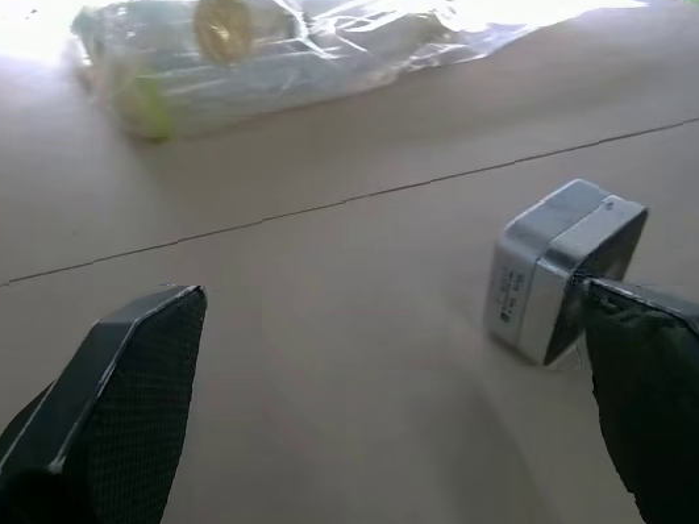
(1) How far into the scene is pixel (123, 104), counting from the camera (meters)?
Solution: 0.256 m
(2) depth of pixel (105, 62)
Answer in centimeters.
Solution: 27.2 cm
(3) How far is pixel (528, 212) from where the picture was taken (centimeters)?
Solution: 14.4 cm
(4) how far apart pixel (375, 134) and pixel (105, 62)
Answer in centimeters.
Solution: 14.7 cm
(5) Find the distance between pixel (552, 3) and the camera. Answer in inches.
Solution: 16.1 in
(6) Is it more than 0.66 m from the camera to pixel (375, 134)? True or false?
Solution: false
